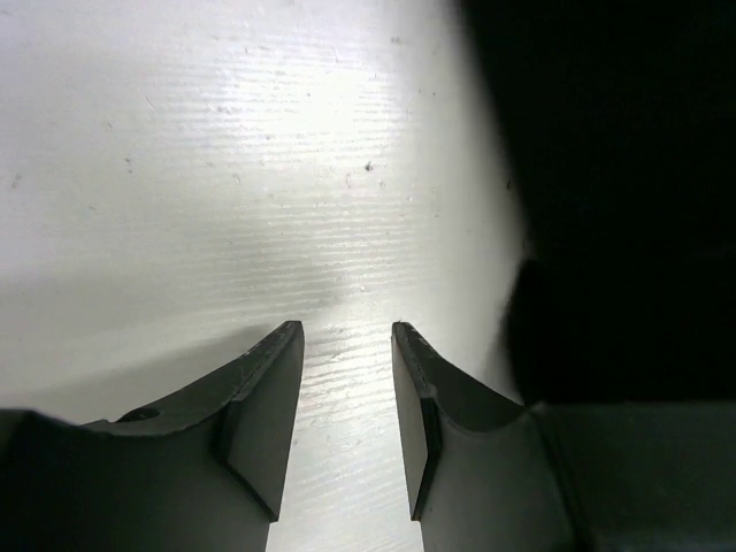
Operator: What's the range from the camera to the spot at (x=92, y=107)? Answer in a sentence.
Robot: The spot at (x=92, y=107) appears at a camera distance of 13.1 centimeters.
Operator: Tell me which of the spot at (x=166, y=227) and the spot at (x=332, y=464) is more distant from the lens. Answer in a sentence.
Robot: Between the spot at (x=166, y=227) and the spot at (x=332, y=464), the object deeper in the scene is the spot at (x=332, y=464).
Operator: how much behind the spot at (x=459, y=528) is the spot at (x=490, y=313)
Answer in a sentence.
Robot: Subtracting the depth of the spot at (x=459, y=528) from that of the spot at (x=490, y=313) gives 14.2 centimeters.
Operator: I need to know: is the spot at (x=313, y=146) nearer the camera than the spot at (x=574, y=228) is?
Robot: Yes.
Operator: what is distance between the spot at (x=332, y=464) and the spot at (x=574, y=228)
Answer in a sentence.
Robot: Between the spot at (x=332, y=464) and the spot at (x=574, y=228), the distance is 15.3 centimeters.
